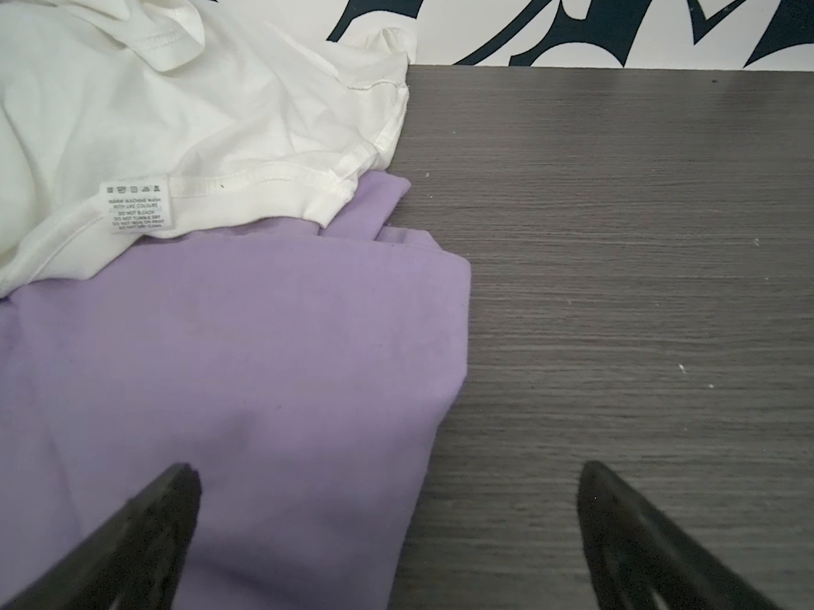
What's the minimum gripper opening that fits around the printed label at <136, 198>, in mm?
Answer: Approx. 29 millimetres
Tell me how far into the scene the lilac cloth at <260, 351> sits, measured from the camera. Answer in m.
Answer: Approx. 0.15 metres
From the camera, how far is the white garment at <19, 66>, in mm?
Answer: Approx. 205 millimetres
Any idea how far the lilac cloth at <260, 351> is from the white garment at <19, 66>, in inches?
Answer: Approx. 8 inches
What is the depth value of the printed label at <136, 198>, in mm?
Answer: Approx. 192 millimetres
